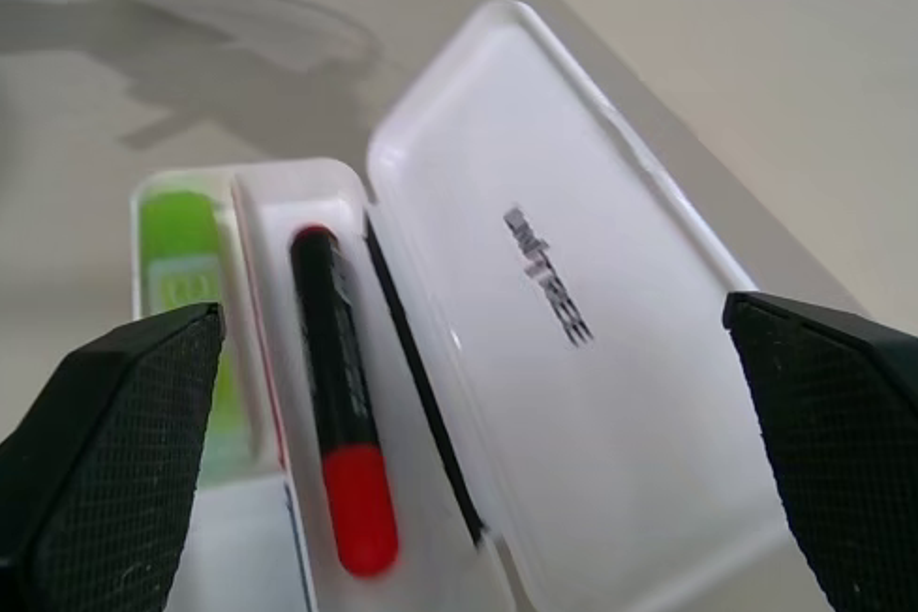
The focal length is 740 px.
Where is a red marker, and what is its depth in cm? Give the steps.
Position in the image: (355, 468)
Endpoints: (314, 407), (368, 396)
Apparent size = √((368 - 314)² + (407 - 396)²) = 55 px
Actual size ≈ 1.6 cm
Depth = focal length · actual size / apparent size = 740 · 1.6 / 55 = 21.5 cm
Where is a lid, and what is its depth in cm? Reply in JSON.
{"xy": [564, 280], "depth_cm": 21.1}
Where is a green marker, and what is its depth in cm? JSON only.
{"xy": [179, 233], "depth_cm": 26.0}
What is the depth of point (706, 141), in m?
0.39
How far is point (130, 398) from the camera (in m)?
0.07
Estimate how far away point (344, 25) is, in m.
0.41
